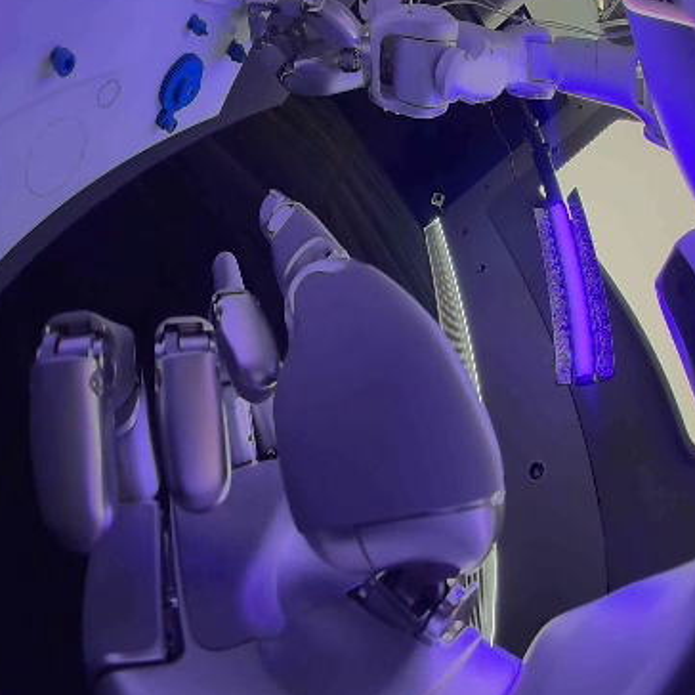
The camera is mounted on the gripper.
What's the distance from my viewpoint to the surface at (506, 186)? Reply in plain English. The depth is 2.15 m.
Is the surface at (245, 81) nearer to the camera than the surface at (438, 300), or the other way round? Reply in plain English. It's the surface at (245, 81).
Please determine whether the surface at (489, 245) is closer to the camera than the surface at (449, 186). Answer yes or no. Yes.
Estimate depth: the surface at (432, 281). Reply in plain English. Close to 2.55 m.
